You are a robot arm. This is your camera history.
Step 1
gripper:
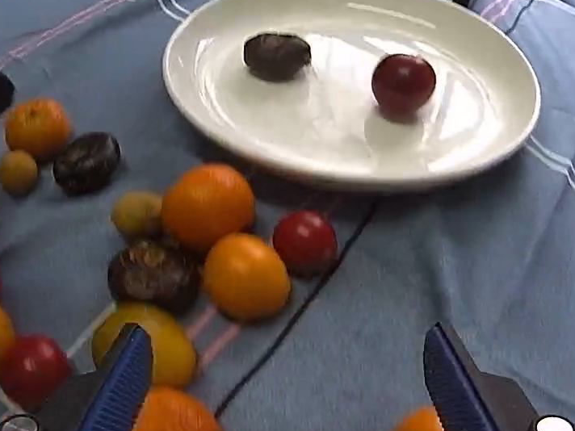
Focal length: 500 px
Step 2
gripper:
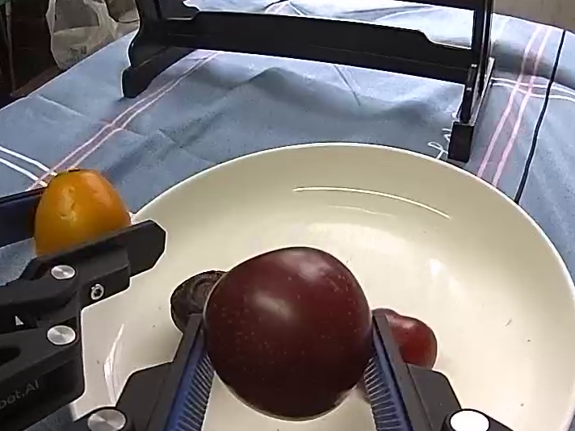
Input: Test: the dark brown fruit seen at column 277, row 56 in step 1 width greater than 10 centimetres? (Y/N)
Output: N
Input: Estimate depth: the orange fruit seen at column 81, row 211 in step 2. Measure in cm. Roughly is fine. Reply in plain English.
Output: The orange fruit seen at column 81, row 211 in step 2 appears at a camera distance of 16 centimetres.
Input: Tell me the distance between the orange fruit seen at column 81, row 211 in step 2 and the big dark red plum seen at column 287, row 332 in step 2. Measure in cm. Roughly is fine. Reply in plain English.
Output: Straight-line distance, the orange fruit seen at column 81, row 211 in step 2 to the big dark red plum seen at column 287, row 332 in step 2: 9 centimetres.
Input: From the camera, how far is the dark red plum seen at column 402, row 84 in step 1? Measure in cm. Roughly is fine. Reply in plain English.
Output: The range from the camera to the dark red plum seen at column 402, row 84 in step 1 is 29 centimetres.
